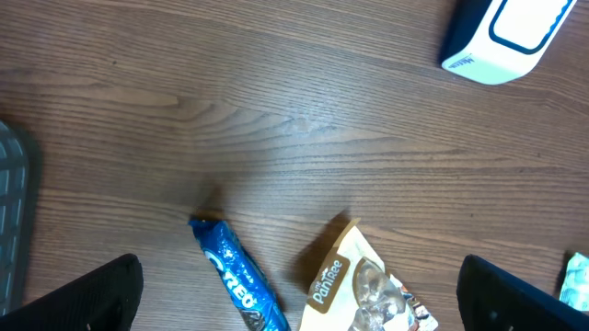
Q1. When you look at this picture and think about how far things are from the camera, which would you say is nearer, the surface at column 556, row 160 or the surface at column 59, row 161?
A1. The surface at column 59, row 161.

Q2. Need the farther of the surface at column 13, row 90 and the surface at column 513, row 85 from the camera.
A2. The surface at column 513, row 85.

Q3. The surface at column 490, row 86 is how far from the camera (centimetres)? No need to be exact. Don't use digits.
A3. Forty centimetres.

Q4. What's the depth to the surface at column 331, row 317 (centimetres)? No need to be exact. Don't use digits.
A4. Thirty-four centimetres.

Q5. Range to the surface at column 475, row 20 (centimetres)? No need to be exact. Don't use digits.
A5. Thirty-three centimetres.

